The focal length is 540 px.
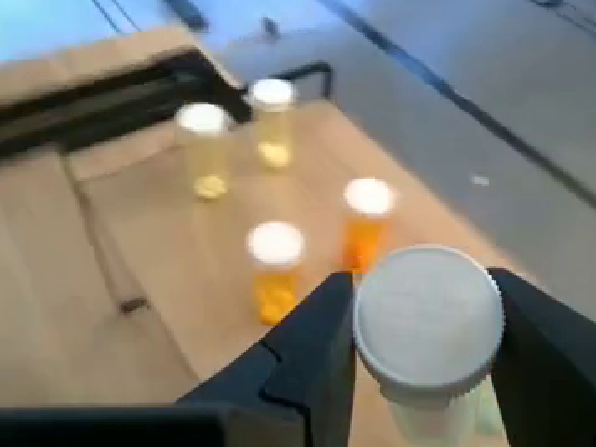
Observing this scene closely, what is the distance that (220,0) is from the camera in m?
2.49

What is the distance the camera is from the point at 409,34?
2.40m

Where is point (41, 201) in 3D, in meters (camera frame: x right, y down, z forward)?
(-0.244, -0.022, 0.555)

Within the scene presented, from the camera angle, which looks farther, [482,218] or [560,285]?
[482,218]

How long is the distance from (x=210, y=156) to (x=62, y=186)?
0.952 ft

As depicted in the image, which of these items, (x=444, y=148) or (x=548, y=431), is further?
(x=444, y=148)

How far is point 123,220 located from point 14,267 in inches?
8.24

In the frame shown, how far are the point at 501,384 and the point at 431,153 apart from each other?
1871 mm

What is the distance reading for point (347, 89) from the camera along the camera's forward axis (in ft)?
6.91

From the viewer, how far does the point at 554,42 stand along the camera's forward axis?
243.9 centimetres

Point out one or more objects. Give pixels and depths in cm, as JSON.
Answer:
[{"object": "white-capped bottle", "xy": [431, 337], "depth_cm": 8.8}]

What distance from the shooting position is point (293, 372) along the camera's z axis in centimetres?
6.7

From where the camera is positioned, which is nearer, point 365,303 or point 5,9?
point 365,303

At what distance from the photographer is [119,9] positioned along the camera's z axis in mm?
2401

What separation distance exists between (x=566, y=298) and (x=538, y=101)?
39.01 inches

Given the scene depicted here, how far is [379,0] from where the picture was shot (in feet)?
8.51

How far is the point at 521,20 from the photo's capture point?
8.407 feet

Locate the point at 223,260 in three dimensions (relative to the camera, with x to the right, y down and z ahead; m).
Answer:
(-0.043, 0.022, 0.333)
